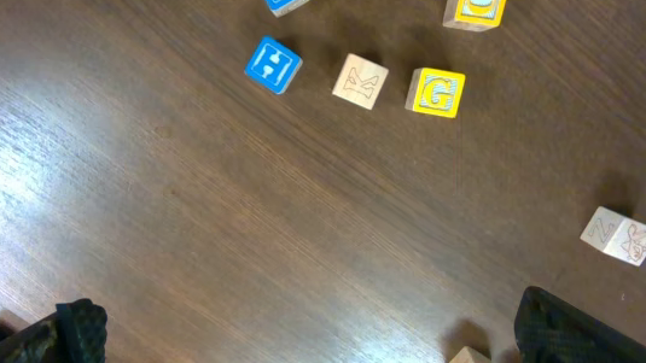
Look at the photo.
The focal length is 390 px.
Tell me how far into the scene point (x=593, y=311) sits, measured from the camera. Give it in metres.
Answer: around 0.349 m
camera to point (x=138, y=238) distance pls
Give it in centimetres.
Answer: around 34.1 cm
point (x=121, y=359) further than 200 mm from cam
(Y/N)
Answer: Y
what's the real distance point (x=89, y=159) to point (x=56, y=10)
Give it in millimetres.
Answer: around 123 mm
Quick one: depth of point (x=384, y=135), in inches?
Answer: around 12.5 in
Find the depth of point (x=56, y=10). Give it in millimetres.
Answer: around 299 mm
